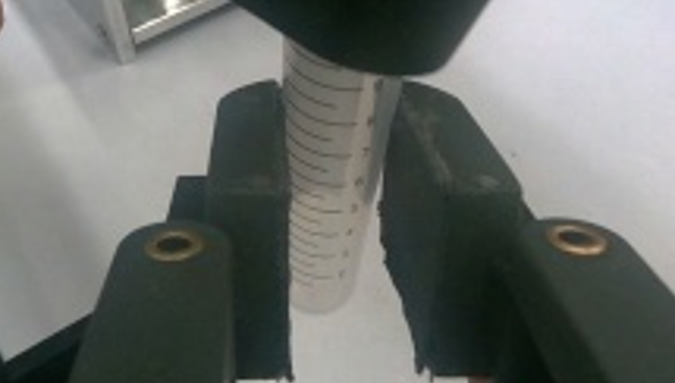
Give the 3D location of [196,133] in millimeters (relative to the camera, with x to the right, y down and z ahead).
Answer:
(-50, -21, 236)

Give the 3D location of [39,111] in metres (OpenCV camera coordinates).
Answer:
(-0.109, -0.029, 0.241)

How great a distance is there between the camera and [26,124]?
0.237m

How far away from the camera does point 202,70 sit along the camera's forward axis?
0.255 meters

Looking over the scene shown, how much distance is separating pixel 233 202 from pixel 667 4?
0.263 m

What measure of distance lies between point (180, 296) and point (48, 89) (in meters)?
0.212

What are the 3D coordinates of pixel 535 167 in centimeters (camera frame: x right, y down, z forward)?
(6.4, -0.8, 23.0)

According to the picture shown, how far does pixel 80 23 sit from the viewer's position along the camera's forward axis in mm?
270

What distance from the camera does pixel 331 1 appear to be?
67mm

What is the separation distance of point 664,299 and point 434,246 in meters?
0.024

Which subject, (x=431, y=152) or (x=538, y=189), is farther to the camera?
(x=538, y=189)

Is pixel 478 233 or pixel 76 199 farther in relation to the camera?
pixel 76 199

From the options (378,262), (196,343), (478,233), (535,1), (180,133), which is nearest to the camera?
(196,343)

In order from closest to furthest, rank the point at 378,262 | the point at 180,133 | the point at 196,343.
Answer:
the point at 196,343 < the point at 378,262 < the point at 180,133

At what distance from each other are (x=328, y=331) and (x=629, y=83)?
147 millimetres

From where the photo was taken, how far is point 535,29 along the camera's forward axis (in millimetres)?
272

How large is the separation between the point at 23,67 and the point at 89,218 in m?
0.082

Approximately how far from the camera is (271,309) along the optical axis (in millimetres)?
79

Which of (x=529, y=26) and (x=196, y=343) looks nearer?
(x=196, y=343)

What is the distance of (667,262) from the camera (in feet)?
0.686

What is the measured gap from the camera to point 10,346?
0.612 ft

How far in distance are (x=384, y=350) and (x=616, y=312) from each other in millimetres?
130

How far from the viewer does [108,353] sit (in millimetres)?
57
